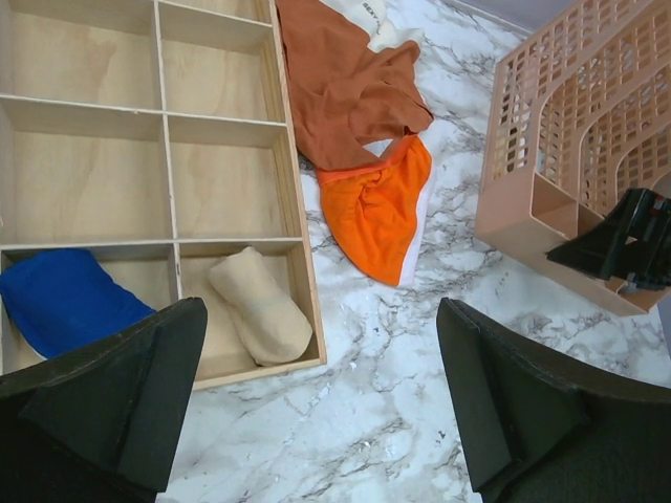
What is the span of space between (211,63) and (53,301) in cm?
27.7

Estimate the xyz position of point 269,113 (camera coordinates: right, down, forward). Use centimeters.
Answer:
(-7.1, -14.7, 42.3)

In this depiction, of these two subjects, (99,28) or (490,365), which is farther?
(99,28)

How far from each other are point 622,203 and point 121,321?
1.586ft

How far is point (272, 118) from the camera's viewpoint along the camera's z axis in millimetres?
418

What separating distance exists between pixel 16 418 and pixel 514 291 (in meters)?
0.57

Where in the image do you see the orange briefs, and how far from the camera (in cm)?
[377,215], 46.0 cm

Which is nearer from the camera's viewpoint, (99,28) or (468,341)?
(468,341)

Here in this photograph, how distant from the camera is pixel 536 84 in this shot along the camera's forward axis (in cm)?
56.3

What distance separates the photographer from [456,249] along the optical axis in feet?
1.71

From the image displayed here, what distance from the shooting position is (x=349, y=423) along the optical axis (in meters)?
0.40

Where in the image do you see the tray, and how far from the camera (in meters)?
(297,246), 0.382 meters

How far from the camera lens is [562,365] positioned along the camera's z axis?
0.08 metres

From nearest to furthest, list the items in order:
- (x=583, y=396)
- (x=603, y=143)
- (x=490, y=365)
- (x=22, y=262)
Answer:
(x=583, y=396) < (x=490, y=365) < (x=22, y=262) < (x=603, y=143)

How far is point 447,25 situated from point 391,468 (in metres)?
0.61

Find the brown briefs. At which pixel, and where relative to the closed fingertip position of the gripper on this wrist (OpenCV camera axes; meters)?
[346, 94], offset (0.015, -0.196, 0.301)

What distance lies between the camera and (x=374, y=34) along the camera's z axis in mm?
503

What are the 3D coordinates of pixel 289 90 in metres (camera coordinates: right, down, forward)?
(-0.052, -0.176, 0.434)

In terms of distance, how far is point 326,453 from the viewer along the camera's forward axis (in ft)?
1.26

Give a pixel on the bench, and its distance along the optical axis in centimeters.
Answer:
[398,367], 44.2 centimeters

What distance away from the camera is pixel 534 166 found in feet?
1.60
